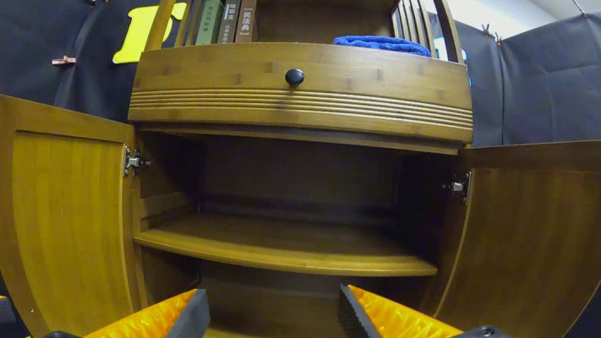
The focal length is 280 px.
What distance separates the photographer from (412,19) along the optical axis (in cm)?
60.4

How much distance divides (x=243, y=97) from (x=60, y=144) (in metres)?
0.257

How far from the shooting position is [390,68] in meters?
0.366

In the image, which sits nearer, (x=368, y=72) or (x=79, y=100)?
(x=368, y=72)

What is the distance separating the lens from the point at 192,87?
368mm

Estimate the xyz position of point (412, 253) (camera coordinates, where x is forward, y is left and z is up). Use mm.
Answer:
(489, -229, -189)

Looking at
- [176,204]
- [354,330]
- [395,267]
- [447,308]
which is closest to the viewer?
[354,330]

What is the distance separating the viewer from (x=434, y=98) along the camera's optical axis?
363 mm

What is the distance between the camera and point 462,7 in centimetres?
97.5

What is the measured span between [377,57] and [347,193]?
49.0cm

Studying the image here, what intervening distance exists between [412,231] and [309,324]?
390mm

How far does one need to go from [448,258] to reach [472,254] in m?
0.059

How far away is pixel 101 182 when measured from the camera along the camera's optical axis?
306 mm

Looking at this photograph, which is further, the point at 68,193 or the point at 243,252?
the point at 243,252

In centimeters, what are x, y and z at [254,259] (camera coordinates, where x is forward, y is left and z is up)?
(40.7, 7.2, -16.6)

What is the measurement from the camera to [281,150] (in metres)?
0.774

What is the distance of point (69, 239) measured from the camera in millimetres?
234
